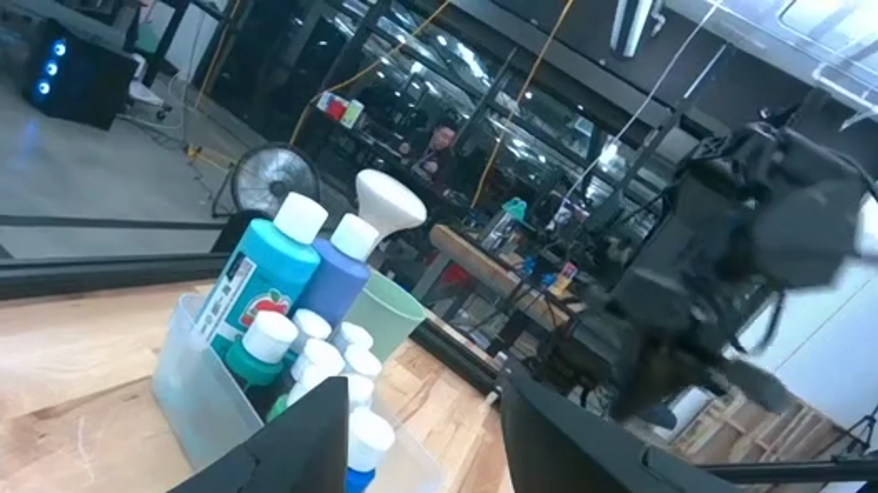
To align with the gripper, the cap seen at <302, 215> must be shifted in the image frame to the right.
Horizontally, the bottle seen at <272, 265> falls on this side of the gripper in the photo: left
